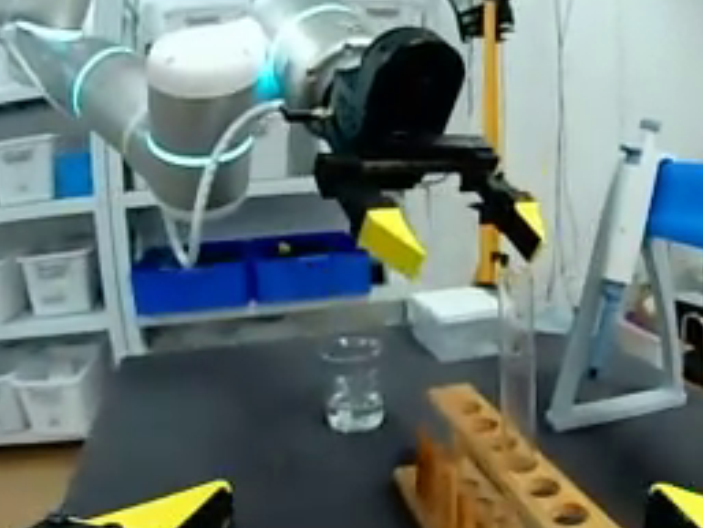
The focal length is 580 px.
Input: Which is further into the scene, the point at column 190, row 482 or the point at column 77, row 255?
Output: The point at column 77, row 255, I'd say.
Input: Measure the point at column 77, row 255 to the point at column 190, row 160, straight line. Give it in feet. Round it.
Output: About 5 ft apart.
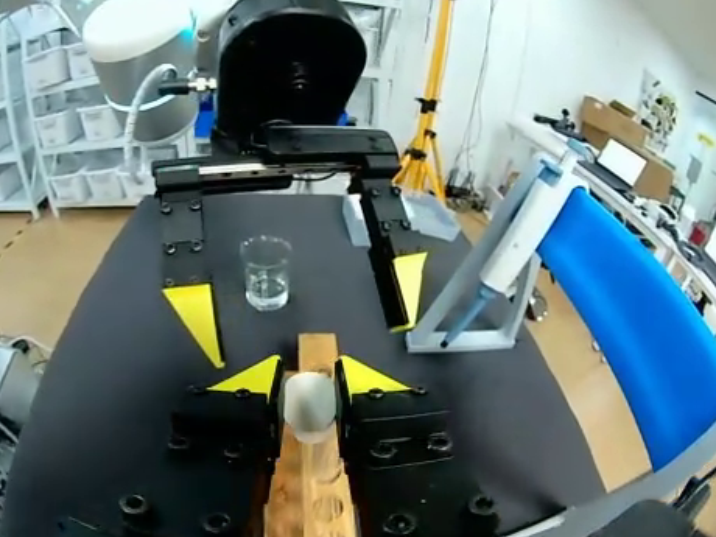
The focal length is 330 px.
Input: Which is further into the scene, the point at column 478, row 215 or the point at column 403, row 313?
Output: The point at column 478, row 215, I'd say.
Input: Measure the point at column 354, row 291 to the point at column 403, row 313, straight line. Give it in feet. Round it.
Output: About 1 ft apart.
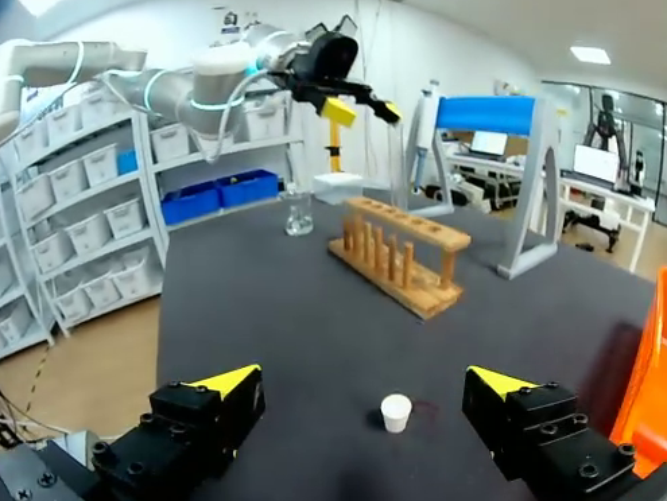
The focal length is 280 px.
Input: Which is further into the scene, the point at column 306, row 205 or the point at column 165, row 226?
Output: The point at column 165, row 226, I'd say.
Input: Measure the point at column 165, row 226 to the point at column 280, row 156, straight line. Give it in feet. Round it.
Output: About 4 ft apart.
